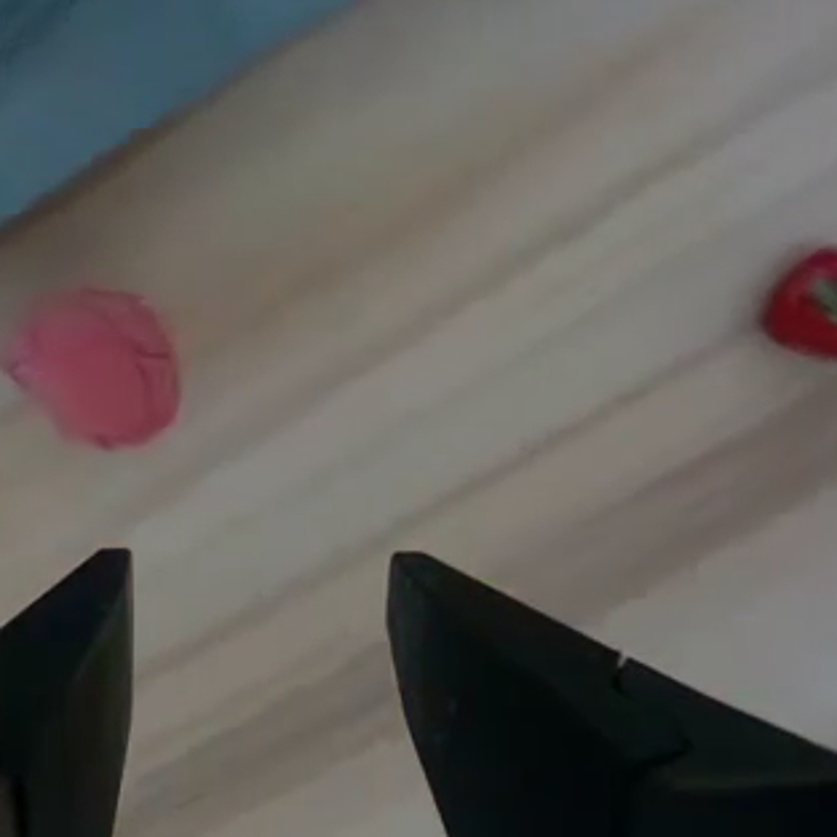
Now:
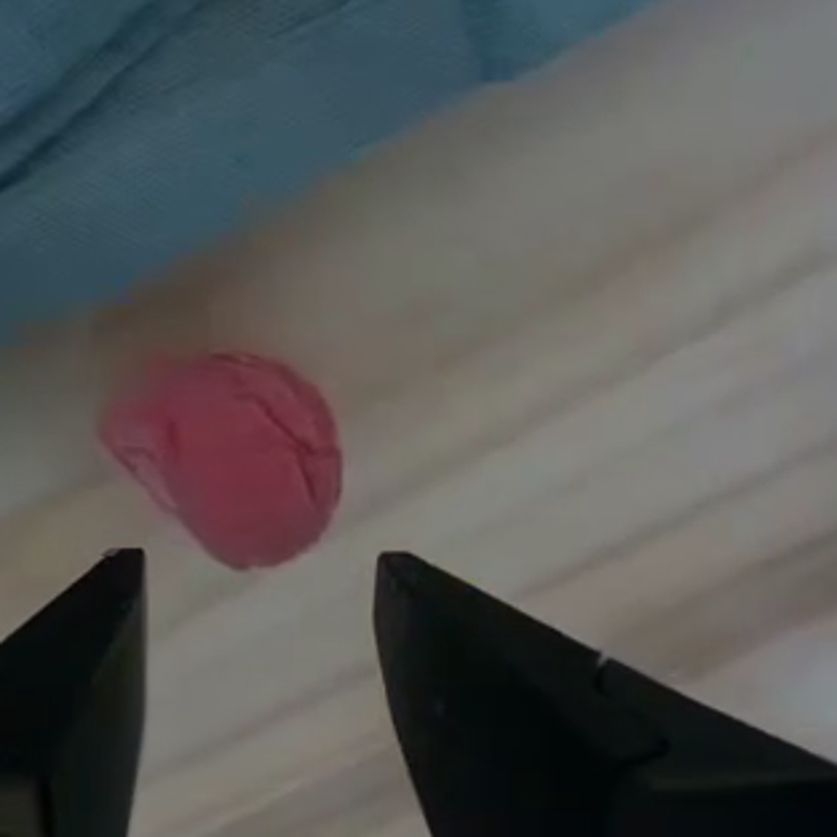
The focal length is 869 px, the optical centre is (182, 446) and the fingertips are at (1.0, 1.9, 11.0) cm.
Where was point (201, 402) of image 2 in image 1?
[72, 327]
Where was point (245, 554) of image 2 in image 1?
[100, 433]
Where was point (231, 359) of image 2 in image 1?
[94, 294]
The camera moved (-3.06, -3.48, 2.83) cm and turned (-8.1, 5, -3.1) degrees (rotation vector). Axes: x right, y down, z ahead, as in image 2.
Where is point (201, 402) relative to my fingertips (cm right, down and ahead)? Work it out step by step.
In image 1: (72, 327)
Lens distortion: small
With the camera's turn undone = (72, 327) rotated by (8.1, -5, 3.1) degrees = (0, 187)
Parallax in y = 187 - 402 = -215 px
Pixels from centre = 187 - 446 = -259 px
Depth = (focal length * move down - pixels from centre * move ahead) / parallax = (869 * (-3.48) - (-259) * 2.83) / (-215) = (-3024.12 - (-732.97)) / (-215) = -2291.15 / (-215) = 10.7 cm
Right of the camera = (x - centre x) * depth / focal length = (201 - 182) * 10.7 / 869 = 0.2 cm
Down from the camera = (y - centre y) * depth / focal length = (402 - 446) * 10.7 / 869 = -0.5 cm
From the fingertips = (right, down, depth) - fingertips = (0.2, -0.5, 10.7) - (1.0, 1.9, 11.0) = (-0.8, -2.4, -0.3) cm
Is that point where the fingertips would close? no
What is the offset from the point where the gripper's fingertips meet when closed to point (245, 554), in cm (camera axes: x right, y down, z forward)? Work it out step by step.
In image 1: (100, 433)
Lens distortion: small
With the camera's turn undone = (100, 433) rotated by (8.1, -5, 3.1) degrees = (25, 301)
Parallax in y = 301 - 554 = -253 px
Pixels from centre = 301 - 446 = -145 px
Depth = (focal length * move down - pixels from centre * move ahead) / parallax = (869 * (-3.48) - (-145) * 2.83) / (-253) = (-3024.12 - (-410.35)) / (-253) = -2613.77 / (-253) = 10.3 cm
Right of the camera = (x - centre x) * depth / focal length = (245 - 182) * 10.3 / 869 = 0.7 cm
Down from the camera = (y - centre y) * depth / focal length = (554 - 446) * 10.3 / 869 = 1.3 cm
From the fingertips = (right, down, depth) - fingertips = (0.7, 1.3, 10.3) - (1.0, 1.9, 11.0) = (-0.3, -0.6, -0.7) cm
Is that point where the fingertips would close? yes
